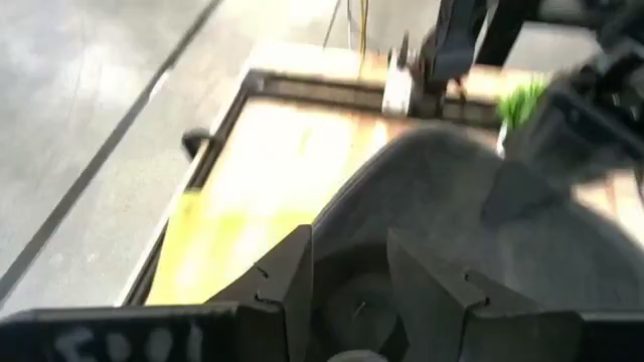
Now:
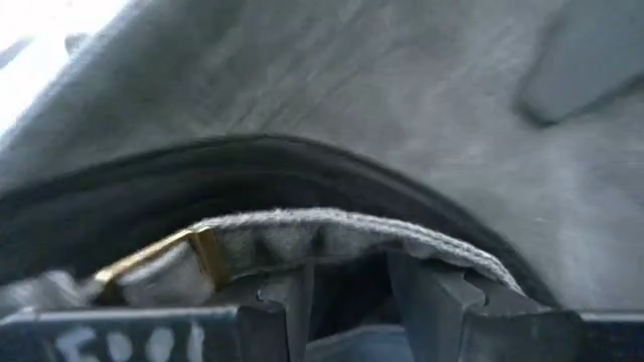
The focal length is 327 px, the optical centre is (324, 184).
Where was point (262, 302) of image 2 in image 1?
on the gripper
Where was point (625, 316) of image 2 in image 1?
on the gripper
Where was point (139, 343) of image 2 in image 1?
on the gripper
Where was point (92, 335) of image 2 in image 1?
on the gripper
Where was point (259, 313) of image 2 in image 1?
on the gripper
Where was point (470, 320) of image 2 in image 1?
on the gripper
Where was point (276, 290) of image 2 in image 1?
on the gripper
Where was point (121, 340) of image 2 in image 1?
on the gripper
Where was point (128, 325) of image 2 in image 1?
on the gripper
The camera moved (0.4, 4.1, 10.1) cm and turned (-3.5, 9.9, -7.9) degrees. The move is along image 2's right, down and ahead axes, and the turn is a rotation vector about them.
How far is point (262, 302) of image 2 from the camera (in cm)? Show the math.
Same point in image 1: it moves with the camera, so can't triangulate
Depth ≈ 5.9 cm
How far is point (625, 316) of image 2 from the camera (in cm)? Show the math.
Same point in image 1: it moves with the camera, so can't triangulate
Depth ≈ 3.6 cm
